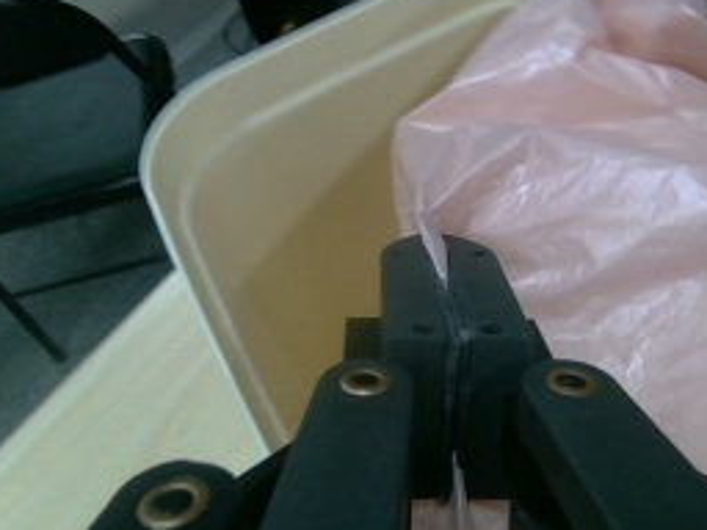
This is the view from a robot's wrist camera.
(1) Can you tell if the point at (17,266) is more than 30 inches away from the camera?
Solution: yes
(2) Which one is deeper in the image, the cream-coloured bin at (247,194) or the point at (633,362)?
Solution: the cream-coloured bin at (247,194)
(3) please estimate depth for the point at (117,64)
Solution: approx. 109.9 centimeters
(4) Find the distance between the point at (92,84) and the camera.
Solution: approx. 108.2 centimeters
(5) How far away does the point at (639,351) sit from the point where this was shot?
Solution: approx. 12.6 centimeters
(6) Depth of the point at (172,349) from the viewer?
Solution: approx. 48.8 centimeters
